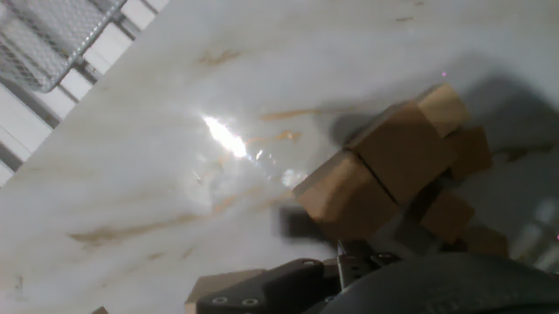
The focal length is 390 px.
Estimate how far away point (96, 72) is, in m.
0.298
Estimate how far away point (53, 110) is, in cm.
29.9
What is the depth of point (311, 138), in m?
0.304
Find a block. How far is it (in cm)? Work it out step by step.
Pixel: (400, 147)
Edges: (375, 174), (432, 125)
Size in pixels = sqrt((432 - 375)^2 + (174 - 125)^2) = 75 px
Physical size ≈ 4.8 cm
Depth = focal length * physical size / size in pixels = 390 * 4.8 / 75 = 25.0 cm
